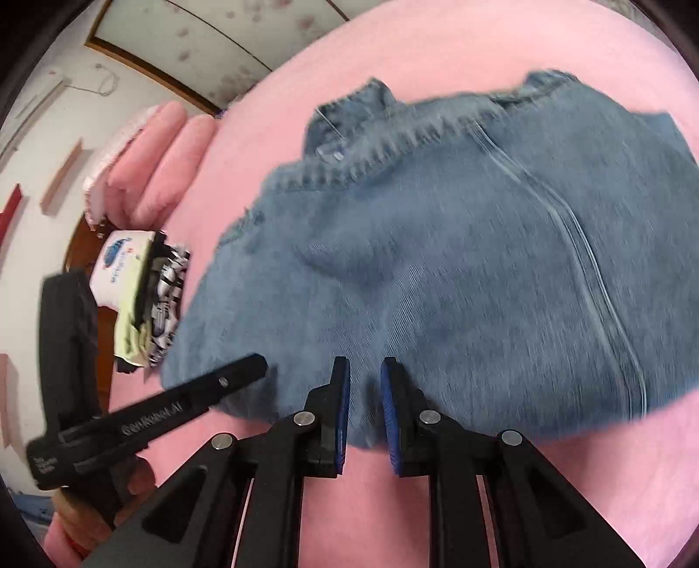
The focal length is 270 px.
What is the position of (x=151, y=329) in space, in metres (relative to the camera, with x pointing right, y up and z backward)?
(-0.460, -0.063, -0.471)

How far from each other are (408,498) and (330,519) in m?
0.077

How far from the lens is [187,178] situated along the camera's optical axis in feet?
3.460

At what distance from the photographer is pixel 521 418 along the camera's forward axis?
11.5cm

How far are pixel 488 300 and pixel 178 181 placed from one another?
1.440 meters

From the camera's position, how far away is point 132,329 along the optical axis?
1.419 feet

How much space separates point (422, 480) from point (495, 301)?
4.87 inches

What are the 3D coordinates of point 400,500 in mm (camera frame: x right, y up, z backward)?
(30, -137, -146)

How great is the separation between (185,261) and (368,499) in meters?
0.639

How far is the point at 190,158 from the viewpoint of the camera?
1049mm

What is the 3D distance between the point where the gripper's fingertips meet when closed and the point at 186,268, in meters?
0.620

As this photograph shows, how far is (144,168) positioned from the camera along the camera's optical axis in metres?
0.896

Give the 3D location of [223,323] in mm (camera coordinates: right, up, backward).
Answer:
(-168, -28, -310)

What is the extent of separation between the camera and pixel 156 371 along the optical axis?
546 mm

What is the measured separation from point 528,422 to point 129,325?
0.676 m

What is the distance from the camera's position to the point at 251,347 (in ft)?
0.871

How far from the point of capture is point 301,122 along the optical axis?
502 millimetres

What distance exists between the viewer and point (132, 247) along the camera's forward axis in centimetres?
87.7

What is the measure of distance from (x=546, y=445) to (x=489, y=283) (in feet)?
0.342
